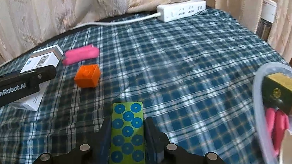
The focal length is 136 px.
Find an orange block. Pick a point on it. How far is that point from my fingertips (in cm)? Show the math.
Where the fingertips would meet: pixel (131, 123), depth ≈ 12.9 cm
Orange block: pixel (87, 76), depth ≈ 19.6 cm
Forward = object depth - fingertip depth = 19.6 - 12.9 = 6.7 cm
Right of the fingertips ≈ -6.4 cm
Down from the fingertips ≈ -5.1 cm
Total distance = sqrt(forward^2 + right^2 + down^2) = sqrt(6.7^2 + (-6.4)^2 + (-5.1)^2) = 10.6 cm
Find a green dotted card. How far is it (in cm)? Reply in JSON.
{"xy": [128, 135], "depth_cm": 11.3}
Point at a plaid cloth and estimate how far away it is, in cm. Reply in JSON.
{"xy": [184, 74], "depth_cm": 19.0}
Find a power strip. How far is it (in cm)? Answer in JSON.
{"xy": [181, 13], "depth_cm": 32.7}
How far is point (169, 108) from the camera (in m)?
0.159
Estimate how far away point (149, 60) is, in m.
0.226
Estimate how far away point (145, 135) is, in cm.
10.8
